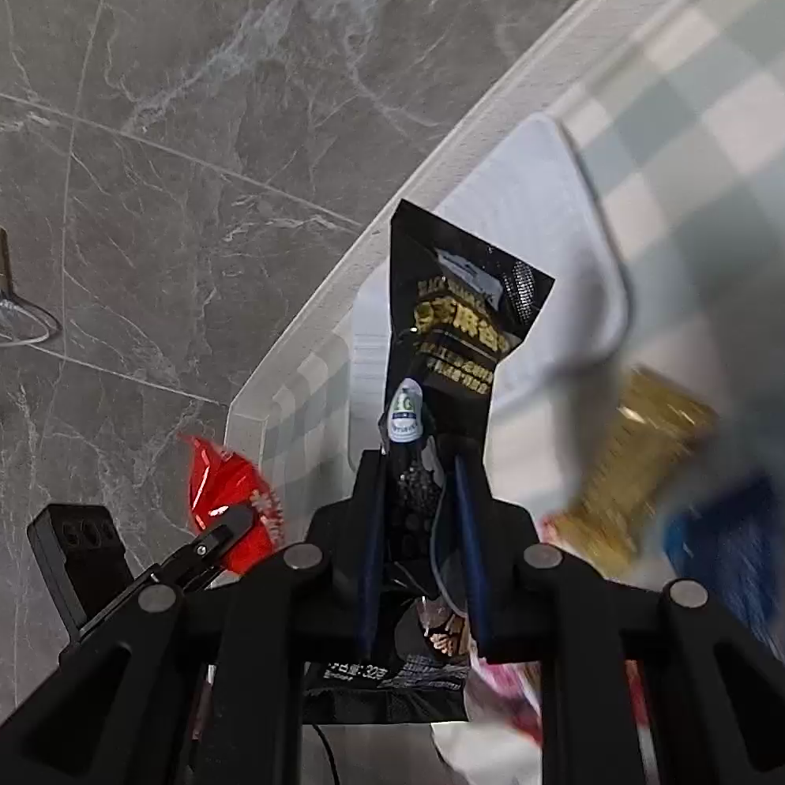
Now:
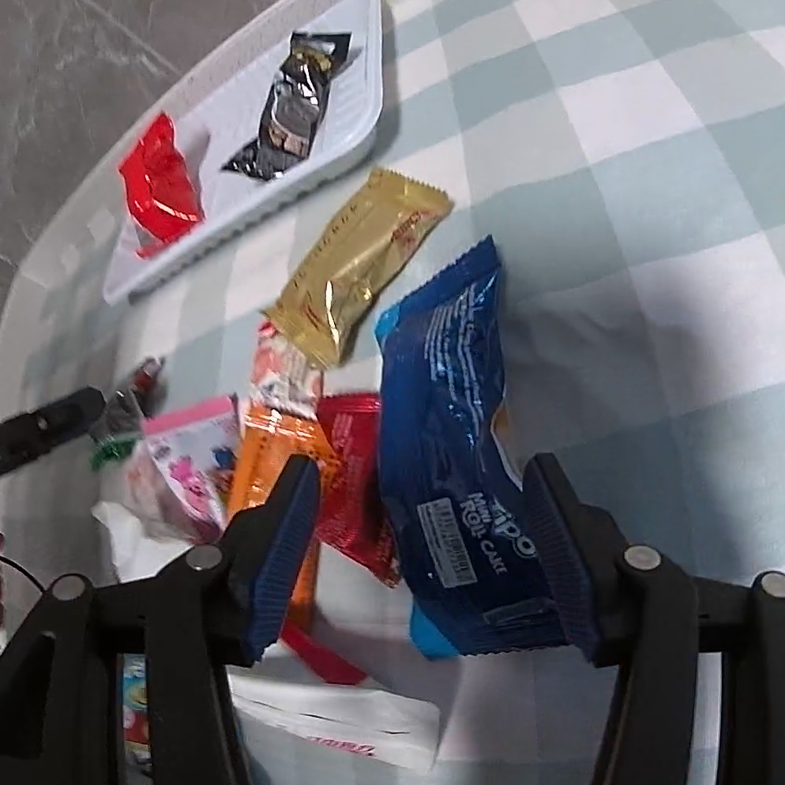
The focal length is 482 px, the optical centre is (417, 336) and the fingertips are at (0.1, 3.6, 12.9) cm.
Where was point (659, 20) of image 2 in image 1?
out of view
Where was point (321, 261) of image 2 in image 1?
[604, 486]
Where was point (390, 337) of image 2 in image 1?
[681, 556]
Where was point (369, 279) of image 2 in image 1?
[654, 500]
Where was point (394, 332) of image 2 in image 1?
[684, 552]
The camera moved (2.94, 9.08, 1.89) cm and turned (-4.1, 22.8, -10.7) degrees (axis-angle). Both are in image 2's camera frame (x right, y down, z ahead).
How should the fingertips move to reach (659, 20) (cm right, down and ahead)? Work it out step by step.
In image 1: out of view, so can't triangulate
Estimated depth ≈ 18.8 cm
Right of the camera ≈ 12.6 cm
Down from the camera ≈ -16.4 cm
From the fingertips = (right, down, depth) - fingertips = (12.6, -16.4, 18.8) - (0.1, 3.6, 12.9) = (12.5, -20.0, 5.9) cm
Between the fingers? no
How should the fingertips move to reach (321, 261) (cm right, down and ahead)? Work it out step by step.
In image 1: (604, 486)
Lens distortion: too large to triangulate
Estimated depth ≈ 20.0 cm
Right of the camera = (x - centre x) * depth / focal length = (321 - 417) * 20.0 / 482 = -4.0 cm
Down from the camera = (y - centre y) * depth / focal length = (261 - 336) * 20.0 / 482 = -3.1 cm
From the fingertips = (right, down, depth) - fingertips = (-4.0, -3.1, 20.0) - (0.1, 3.6, 12.9) = (-4.1, -6.7, 7.1) cm
Between the fingers? no
